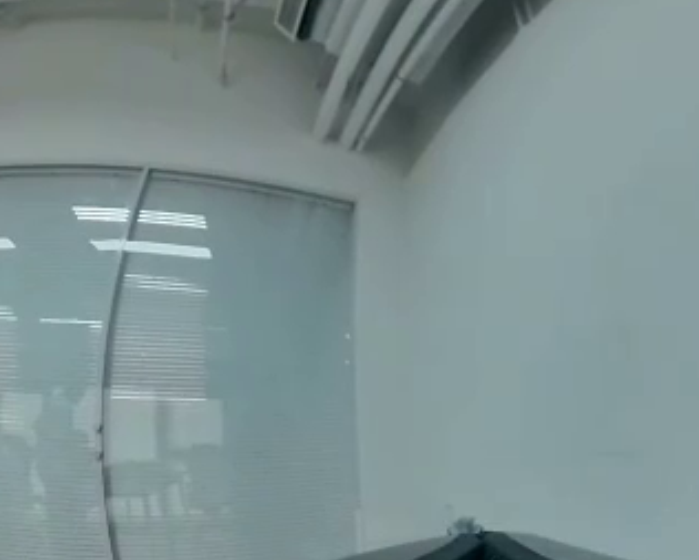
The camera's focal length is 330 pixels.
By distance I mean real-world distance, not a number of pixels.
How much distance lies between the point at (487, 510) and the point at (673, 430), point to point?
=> 27.5 inches.
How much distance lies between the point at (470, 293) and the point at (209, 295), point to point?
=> 45.6 inches.
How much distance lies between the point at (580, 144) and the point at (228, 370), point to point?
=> 61.5 inches.
